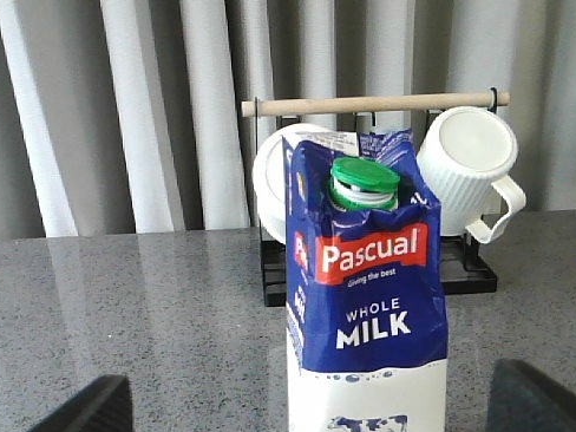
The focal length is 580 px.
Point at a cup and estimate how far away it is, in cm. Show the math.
Pixel: (468, 154)
Opposite edges: (452, 108), (495, 238)
Span in the image = sqrt((495 - 452)^2 + (238 - 108)^2) = 137 px
Physical span: about 12.0 cm
Distance from the camera = focal length * physical span / span in the image = 580 * 12.0 / 137 = 50.8 cm
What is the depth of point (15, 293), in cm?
57.3
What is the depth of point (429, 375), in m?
0.267
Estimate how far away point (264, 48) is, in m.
0.637
